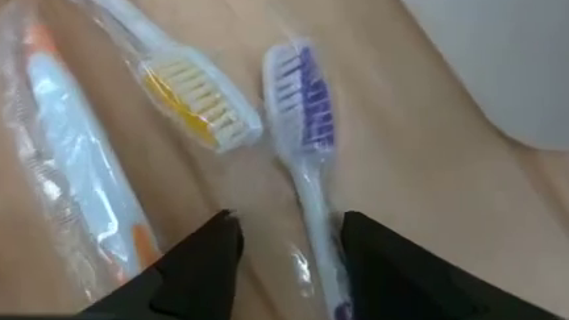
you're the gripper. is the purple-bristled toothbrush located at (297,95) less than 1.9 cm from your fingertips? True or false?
False.
